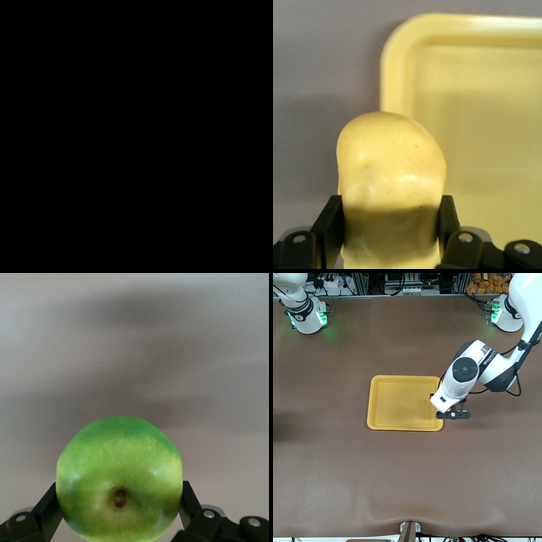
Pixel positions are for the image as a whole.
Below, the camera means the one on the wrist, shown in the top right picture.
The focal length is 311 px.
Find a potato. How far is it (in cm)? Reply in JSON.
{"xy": [391, 177], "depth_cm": 12.8}
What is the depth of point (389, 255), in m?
0.134
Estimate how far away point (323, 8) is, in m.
0.226
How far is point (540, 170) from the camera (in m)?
0.269
